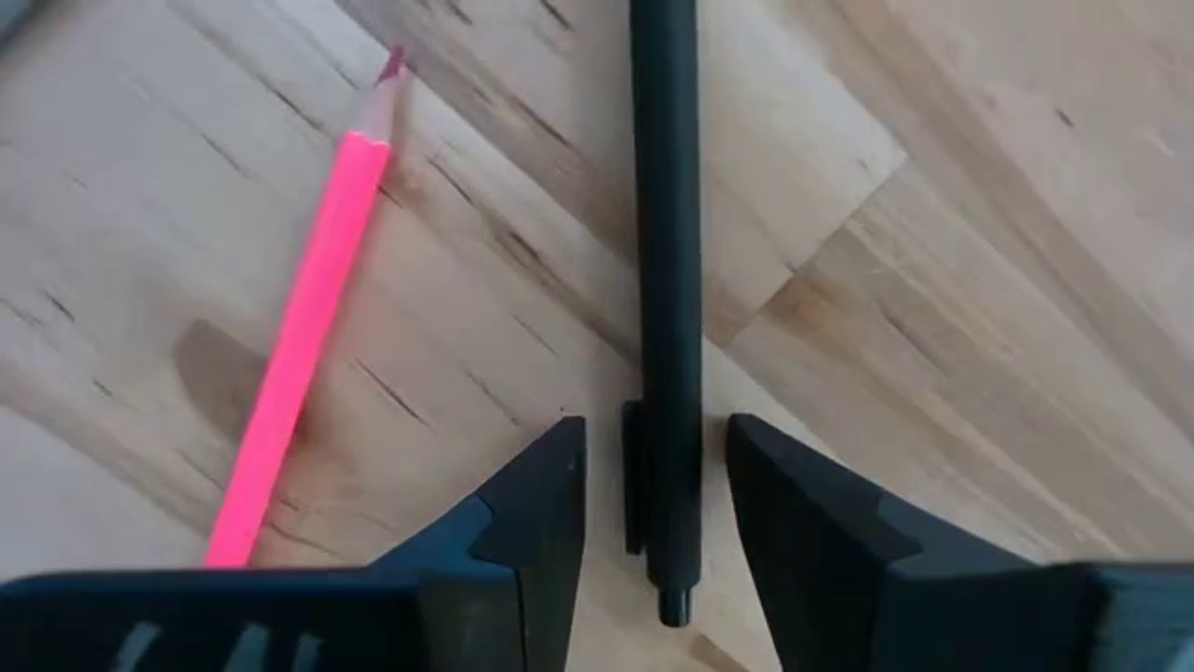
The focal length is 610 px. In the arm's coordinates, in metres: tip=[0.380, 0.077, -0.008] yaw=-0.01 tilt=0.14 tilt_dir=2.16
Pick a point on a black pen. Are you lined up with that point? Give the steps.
Black pen: at (665, 223)
Going straight down, the gripper lands at: (668, 440)
Offset right in the image ≈ -0.001 m
Offset up in the image ≈ 0.038 m
Image right, in the arm's axes = (cos(yaw), sin(yaw)) = (cos(-0.01), sin(-0.01)) = (1.000, -0.010)
Image up, in the arm's axes = (-sin(yaw), cos(yaw)) = (0.010, 1.000)
Move = offset right × image right + offset up × image up = -0.001 × (1.000, -0.010) + 0.038 × (0.010, 1.000) = (-0.001, 0.038) m
Target = tip + move = (0.380, 0.077) + (-0.001, 0.038) = (0.379, 0.115) m
Length of the move = √((-0.001)² + 0.038²) = 0.038 m
Lined up (within 0.02 m)? 0.038 ≥ 0.02, so no
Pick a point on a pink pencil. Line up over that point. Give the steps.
Pink pencil: at (306, 320)
Going straight down, the gripper lands at: (668, 440)
Offset right in the image ≈ -0.061 m
Offset up in the image ≈ 0.022 m
Image right, in the arm's axes = (cos(yaw), sin(yaw)) = (cos(-0.01), sin(-0.01)) = (1.000, -0.010)
Image up, in the arm's axes = (-sin(yaw), cos(yaw)) = (0.010, 1.000)
Move = offset right × image right + offset up × image up = -0.061 × (1.000, -0.010) + 0.022 × (0.010, 1.000) = (-0.061, 0.023) m
Target = tip + move = (0.380, 0.077) + (-0.061, 0.023) = (0.319, 0.100) m
Length of the move = √((-0.061)² + 0.023²) = 0.065 m
Lined up to begin with (within 0.02 m)? 0.065 ≥ 0.02, so no
